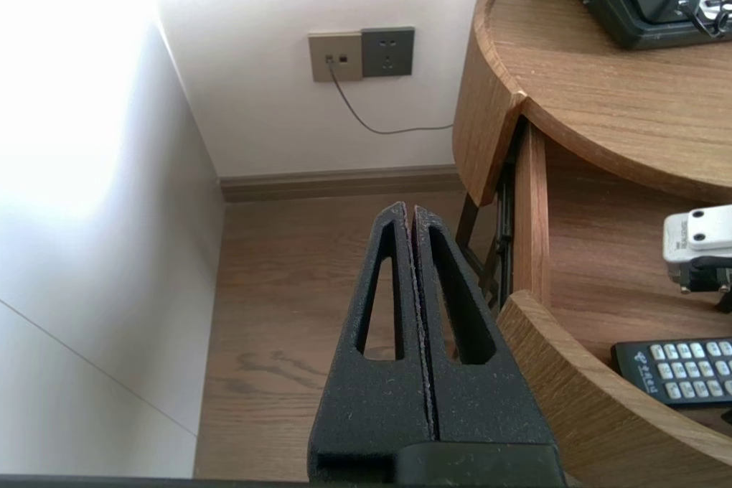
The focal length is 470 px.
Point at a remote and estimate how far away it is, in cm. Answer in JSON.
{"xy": [694, 372], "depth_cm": 34.6}
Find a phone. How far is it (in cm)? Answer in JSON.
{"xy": [659, 9], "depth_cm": 39.7}
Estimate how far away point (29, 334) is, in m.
0.398
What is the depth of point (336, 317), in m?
0.887
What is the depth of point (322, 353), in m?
0.840
